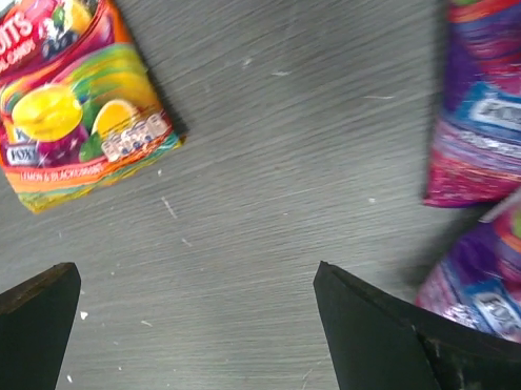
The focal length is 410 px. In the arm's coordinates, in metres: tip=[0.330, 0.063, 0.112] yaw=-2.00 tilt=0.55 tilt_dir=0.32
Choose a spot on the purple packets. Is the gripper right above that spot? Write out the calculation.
Purple packets: at (497, 83)
Going straight down, the gripper lands at: (267, 177)
Offset right in the image ~ 0.091 m
Offset up in the image ~ 0.060 m
Image right, in the arm's axes = (cos(yaw), sin(yaw)) = (cos(-2.00), sin(-2.00)) = (-0.416, -0.909)
Image up, in the arm's axes = (-sin(yaw), cos(yaw)) = (0.909, -0.416)
Move = offset right * image right + offset up * image up = 0.091 * (-0.416, -0.909) + 0.060 * (0.909, -0.416) = (0.017, -0.108) m
New position = tip + move = (0.330, 0.063) + (0.017, -0.108) = (0.347, -0.045) m
Distance to move = sqrt(0.017**2 + (-0.108)**2) = 0.109 m
Lined up (within 0.02 m)? 0.109 >= 0.02, so no
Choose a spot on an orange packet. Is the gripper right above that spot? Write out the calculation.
Orange packet: at (55, 83)
Going straight down, the gripper lands at: (267, 177)
Offset right in the image ~ -0.118 m
Offset up in the image ~ 0.048 m
Image right, in the arm's axes = (cos(yaw), sin(yaw)) = (cos(-2.00), sin(-2.00)) = (-0.416, -0.909)
Image up, in the arm's axes = (-sin(yaw), cos(yaw)) = (0.909, -0.416)
Move = offset right * image right + offset up * image up = -0.118 * (-0.416, -0.909) + 0.048 * (0.909, -0.416) = (0.093, 0.087) m
New position = tip + move = (0.330, 0.063) + (0.093, 0.087) = (0.423, 0.150) m
Distance to move = sqrt(0.093**2 + 0.087**2) = 0.127 m
Lined up (within 0.02 m)? 0.127 >= 0.02, so no
